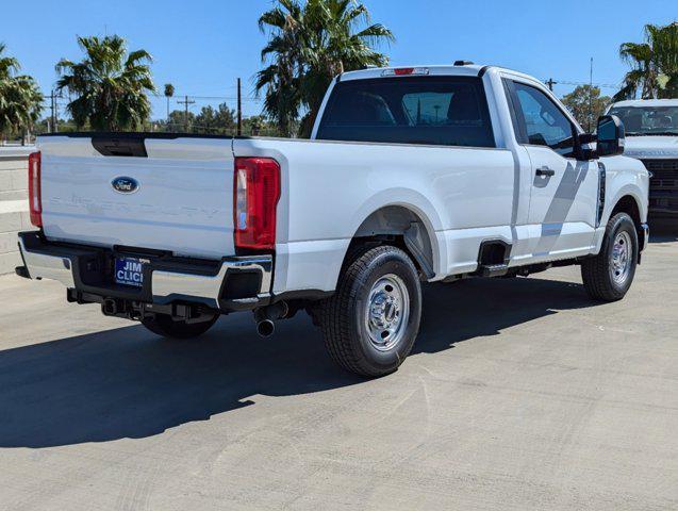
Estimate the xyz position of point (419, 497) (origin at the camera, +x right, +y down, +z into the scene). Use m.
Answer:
(0.36, 1.07, 3.84)

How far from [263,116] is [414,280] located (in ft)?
70.6

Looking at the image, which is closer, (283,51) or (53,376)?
(53,376)

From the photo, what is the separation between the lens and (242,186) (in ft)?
15.2

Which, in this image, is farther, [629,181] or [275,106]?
[275,106]

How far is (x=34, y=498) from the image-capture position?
12.6 ft

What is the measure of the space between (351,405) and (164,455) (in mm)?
1243

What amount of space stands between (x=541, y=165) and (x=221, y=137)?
3.15 metres

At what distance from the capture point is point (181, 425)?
4.81 meters

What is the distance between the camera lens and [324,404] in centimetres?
517

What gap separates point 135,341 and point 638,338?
3.99 m

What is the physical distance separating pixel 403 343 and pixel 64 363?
2406 mm

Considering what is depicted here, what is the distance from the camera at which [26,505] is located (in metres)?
3.79

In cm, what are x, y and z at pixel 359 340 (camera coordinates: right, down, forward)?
(13, 53, 538)

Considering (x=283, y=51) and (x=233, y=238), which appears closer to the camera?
(x=233, y=238)

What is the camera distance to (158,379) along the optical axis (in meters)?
5.73

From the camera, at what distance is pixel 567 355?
6371 millimetres

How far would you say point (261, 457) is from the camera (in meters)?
4.31

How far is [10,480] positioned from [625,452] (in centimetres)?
301

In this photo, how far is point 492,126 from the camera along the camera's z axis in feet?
22.0

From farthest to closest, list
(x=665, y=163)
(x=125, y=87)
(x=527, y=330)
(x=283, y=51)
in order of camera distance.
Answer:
(x=125, y=87) → (x=283, y=51) → (x=665, y=163) → (x=527, y=330)

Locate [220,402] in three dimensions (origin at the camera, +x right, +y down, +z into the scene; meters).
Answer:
(-0.71, 0.89, 5.21)

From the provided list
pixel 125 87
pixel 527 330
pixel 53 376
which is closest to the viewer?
pixel 53 376
